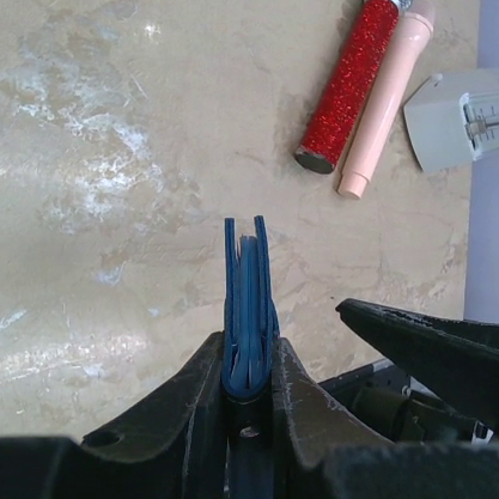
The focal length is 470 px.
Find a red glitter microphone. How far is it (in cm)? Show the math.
Pixel: (344, 95)
Edges: (337, 63), (373, 78)
Span in the image = sqrt((373 - 337)^2 + (78 - 63)^2) = 39 px
Real span ≈ 3.8 cm
Depth = focal length * real span / span in the image = 470 * 3.8 / 39 = 45.8 cm
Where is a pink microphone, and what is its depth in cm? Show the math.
Pixel: (413, 35)
Edges: (345, 195), (426, 1)
Span in the image = sqrt((426 - 345)^2 + (195 - 1)^2) = 210 px
Real span ≈ 23.0 cm
Depth = focal length * real span / span in the image = 470 * 23.0 / 210 = 51.5 cm
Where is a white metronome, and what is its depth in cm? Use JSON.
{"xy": [466, 114], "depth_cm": 52.3}
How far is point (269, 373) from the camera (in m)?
0.118
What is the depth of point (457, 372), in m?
0.163
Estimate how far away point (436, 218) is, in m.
0.636
